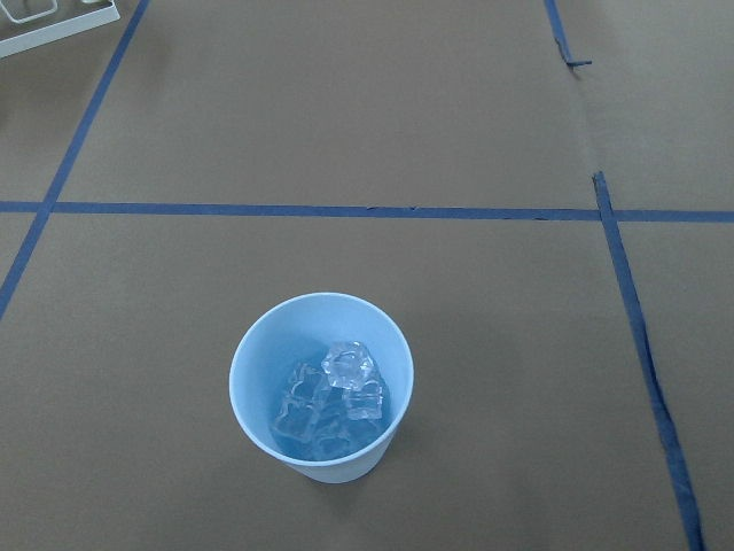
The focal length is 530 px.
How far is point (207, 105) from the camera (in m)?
0.44
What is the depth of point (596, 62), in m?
0.46
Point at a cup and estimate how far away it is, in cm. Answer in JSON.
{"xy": [304, 324], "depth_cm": 25.5}
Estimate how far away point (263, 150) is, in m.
0.41
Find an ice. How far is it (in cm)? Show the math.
Position in the image: (348, 364)
Opposite edges: (321, 366), (374, 366)
Apparent size = 374 - 321 = 53 px
True size ~ 2.7 cm
Depth = focal length * true size / apparent size = 530 * 2.7 / 53 = 27.0 cm
